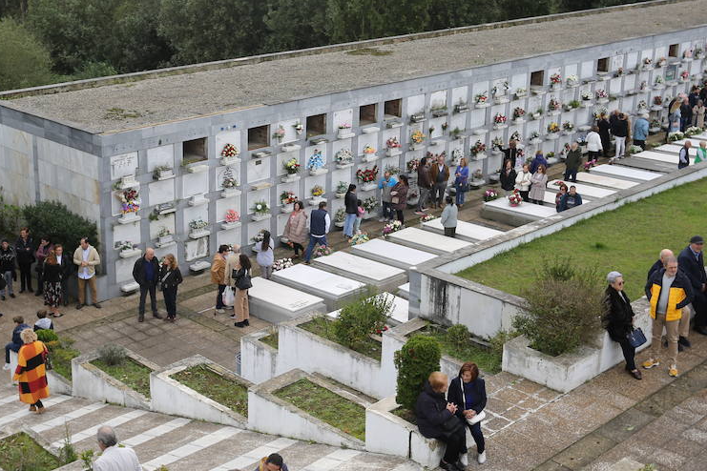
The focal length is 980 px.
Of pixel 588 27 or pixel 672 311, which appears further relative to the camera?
pixel 588 27

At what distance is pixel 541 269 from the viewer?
15.0 meters

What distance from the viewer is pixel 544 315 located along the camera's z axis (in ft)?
40.5

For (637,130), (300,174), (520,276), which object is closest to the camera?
(520,276)

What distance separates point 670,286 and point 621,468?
3.42 metres

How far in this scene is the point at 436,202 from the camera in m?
23.9

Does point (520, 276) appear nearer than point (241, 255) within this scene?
Yes

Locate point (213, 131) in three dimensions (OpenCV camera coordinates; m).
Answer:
(-2.83, -2.10, 19.42)

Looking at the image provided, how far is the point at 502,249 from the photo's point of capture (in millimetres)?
15802

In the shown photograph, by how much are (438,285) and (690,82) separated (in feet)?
68.4

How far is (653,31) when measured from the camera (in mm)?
29921

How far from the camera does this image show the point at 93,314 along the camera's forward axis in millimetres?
18248

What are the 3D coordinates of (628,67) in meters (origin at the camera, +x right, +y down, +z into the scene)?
(7.99, -4.94, 28.99)

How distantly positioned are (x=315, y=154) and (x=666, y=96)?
14231 mm

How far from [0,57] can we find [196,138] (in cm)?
2323

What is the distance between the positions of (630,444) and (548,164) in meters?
17.1

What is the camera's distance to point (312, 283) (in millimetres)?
18023

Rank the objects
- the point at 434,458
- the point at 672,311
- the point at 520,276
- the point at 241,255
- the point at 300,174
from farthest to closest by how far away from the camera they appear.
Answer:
the point at 300,174 > the point at 241,255 > the point at 520,276 > the point at 672,311 > the point at 434,458

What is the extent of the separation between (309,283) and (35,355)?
5.82 meters

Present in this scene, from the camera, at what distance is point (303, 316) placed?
1535 centimetres

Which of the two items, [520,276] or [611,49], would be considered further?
[611,49]

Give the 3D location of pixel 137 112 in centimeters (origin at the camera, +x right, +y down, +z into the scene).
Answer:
(-450, -258, 2001)

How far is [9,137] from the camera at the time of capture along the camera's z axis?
20066 mm
